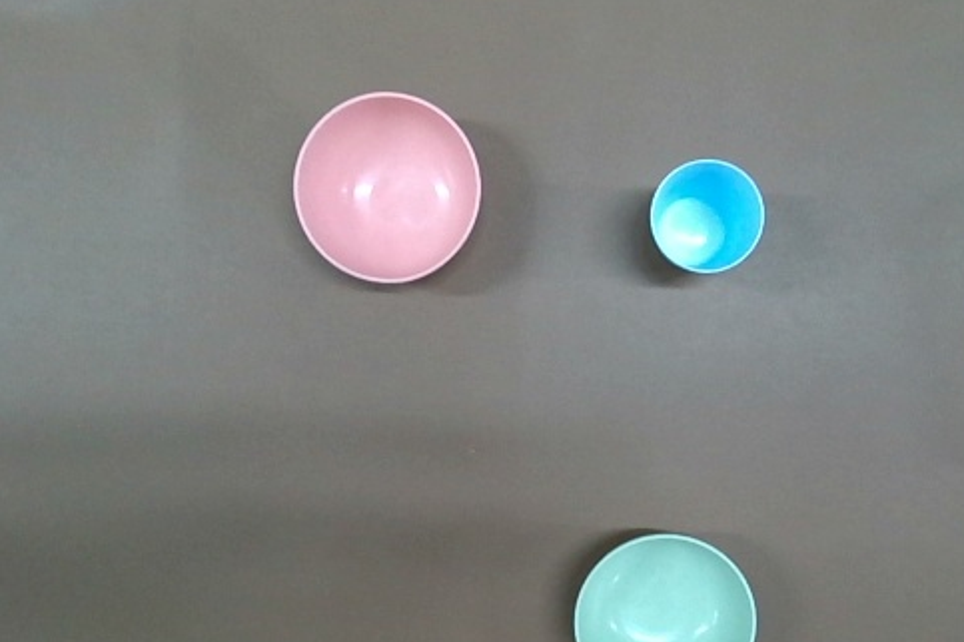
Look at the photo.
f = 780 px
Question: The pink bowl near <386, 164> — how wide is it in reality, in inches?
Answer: Looks like 5 in.

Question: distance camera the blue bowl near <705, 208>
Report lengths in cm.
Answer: The camera is 59 cm from the blue bowl near <705, 208>.

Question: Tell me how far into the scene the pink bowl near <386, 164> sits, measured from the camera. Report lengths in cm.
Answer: Its depth is about 59 cm.

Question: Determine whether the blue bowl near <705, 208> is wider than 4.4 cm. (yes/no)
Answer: Yes

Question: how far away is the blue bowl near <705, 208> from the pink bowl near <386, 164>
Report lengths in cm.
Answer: Best guess: 25 cm.

